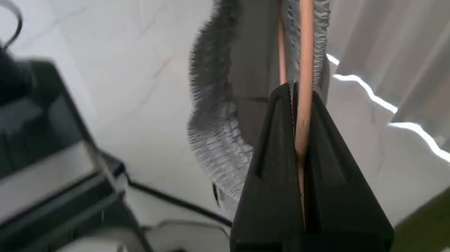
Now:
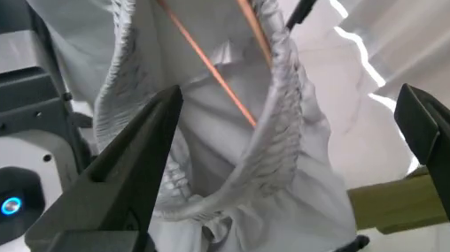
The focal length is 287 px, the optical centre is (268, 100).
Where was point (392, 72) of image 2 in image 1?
[401, 96]
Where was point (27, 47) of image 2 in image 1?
[82, 155]
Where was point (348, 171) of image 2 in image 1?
[397, 206]
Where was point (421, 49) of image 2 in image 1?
[417, 67]
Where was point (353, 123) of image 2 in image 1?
[382, 157]
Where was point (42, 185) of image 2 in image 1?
out of view
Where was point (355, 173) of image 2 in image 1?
[405, 207]
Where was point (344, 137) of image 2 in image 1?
[379, 173]
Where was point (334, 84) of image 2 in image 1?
[350, 125]
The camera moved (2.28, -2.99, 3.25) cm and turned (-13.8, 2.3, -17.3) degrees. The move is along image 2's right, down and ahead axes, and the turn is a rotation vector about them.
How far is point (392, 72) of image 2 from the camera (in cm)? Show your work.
In image 1: (401, 96)
Lens distortion: small
Without the rotation = (401, 96) rotated by (13.8, -2.3, 17.3) degrees = (395, 66)
Parallax in y = 66 - 72 = -6 px, too small to triangulate
Estimated depth ≈ 143.3 cm
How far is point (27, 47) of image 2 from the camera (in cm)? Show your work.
In image 1: (82, 155)
Lens distortion: too large to triangulate
Estimated depth ≈ 31.5 cm
